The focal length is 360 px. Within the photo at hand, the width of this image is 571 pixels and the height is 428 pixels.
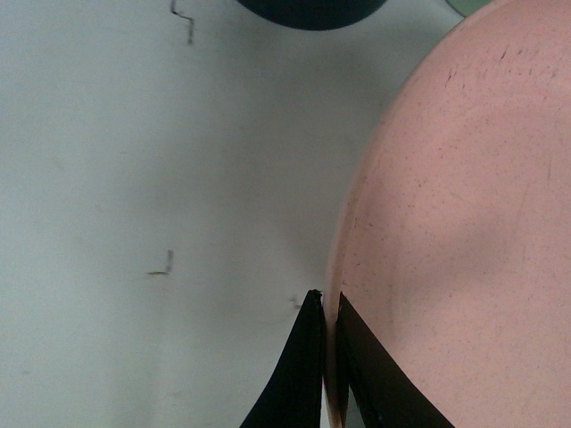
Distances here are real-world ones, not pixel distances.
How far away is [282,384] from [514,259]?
0.120 metres

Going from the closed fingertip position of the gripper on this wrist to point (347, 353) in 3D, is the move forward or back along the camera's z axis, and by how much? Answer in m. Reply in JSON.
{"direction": "back", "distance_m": 0.025}

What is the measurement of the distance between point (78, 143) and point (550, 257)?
255 millimetres

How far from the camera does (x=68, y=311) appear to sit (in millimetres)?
207

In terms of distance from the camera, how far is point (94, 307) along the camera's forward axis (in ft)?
0.688

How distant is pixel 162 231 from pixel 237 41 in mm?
139

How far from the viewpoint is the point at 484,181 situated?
13.9 centimetres

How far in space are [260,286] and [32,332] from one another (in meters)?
0.134

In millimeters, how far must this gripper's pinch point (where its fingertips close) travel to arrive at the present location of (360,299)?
24

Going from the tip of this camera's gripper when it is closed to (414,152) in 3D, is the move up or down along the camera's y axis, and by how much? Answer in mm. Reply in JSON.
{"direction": "up", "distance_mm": 45}

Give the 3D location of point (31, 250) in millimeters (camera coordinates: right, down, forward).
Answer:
(-149, 18, 207)

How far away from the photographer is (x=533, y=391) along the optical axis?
145 millimetres

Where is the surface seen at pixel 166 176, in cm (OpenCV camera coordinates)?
(-7.5, -2.7, 22.4)

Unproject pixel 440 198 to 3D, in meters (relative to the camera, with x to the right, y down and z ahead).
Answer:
(0.057, -0.008, 0.131)

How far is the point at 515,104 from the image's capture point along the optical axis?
0.477 ft

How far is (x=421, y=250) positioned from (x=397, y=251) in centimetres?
1.0

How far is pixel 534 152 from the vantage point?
0.148m

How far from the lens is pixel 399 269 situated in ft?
0.409

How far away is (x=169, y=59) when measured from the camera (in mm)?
233

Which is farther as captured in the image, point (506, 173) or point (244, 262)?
point (244, 262)

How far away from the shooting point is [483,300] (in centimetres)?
13.6

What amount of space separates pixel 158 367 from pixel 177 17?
0.226m

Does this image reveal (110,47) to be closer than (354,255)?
No

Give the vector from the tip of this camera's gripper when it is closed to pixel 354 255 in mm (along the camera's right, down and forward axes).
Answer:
(14, -9, 16)

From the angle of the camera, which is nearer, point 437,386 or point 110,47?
point 437,386

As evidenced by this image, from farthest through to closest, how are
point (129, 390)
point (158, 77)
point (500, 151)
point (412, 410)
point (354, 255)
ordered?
point (158, 77)
point (129, 390)
point (500, 151)
point (354, 255)
point (412, 410)

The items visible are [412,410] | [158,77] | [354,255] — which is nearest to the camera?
[412,410]
